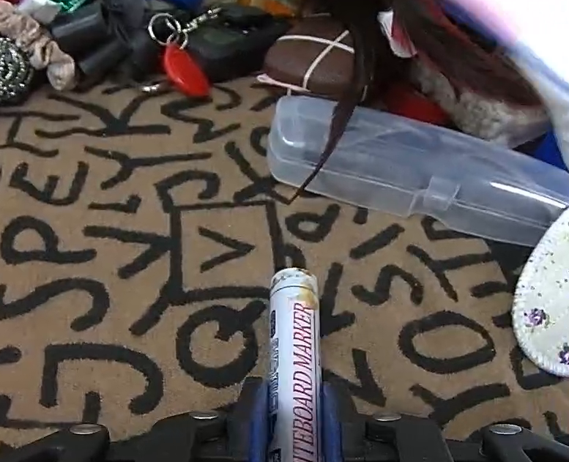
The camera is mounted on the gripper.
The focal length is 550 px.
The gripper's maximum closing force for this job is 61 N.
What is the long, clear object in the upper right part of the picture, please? A transparent plastic case
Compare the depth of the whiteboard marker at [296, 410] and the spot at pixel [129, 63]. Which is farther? spot at pixel [129, 63]
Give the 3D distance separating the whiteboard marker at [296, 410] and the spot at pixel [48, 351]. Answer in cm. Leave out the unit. 8.8
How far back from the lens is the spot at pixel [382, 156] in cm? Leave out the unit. 23.4
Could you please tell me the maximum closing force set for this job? 61 N
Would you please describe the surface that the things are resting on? They are resting on a brown fabric surface printed with black letters.
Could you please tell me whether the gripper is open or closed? Closed around an object
